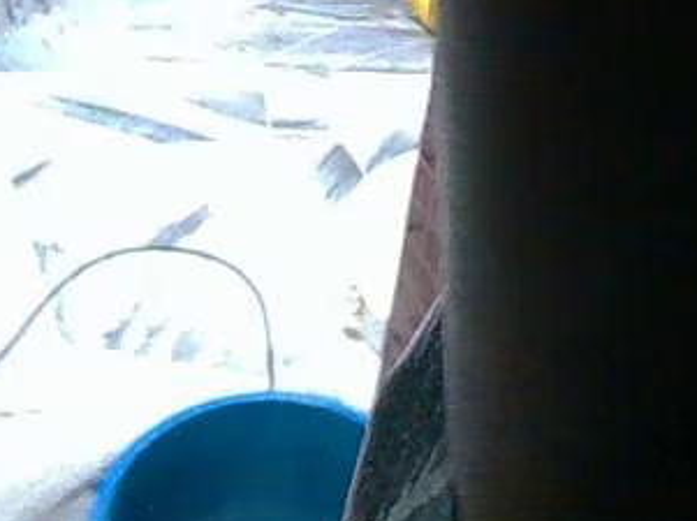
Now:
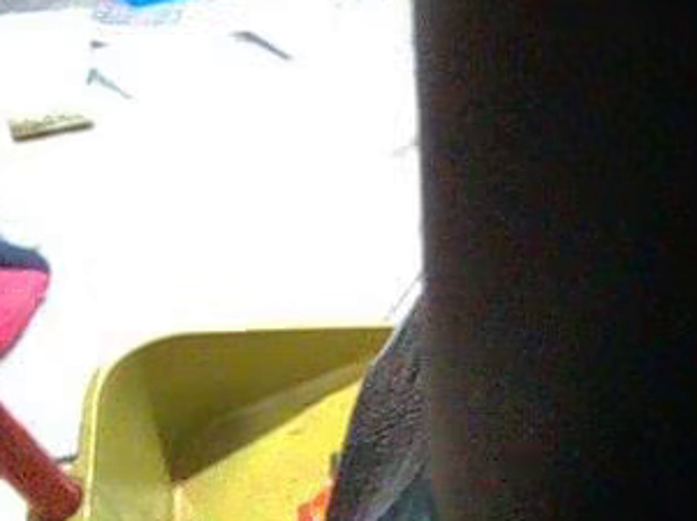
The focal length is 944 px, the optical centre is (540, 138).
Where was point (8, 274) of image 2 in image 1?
out of view
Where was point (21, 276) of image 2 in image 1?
out of view
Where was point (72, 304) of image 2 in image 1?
out of view
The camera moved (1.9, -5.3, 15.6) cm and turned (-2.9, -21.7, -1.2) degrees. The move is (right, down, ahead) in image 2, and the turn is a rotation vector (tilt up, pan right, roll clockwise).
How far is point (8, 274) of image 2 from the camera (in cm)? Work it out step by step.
Same point in image 1: out of view, so can't triangulate
Depth by eye ≈ 119.5 cm
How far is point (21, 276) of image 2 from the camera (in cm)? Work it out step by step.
Same point in image 1: out of view, so can't triangulate
Depth by eye ≈ 120.0 cm
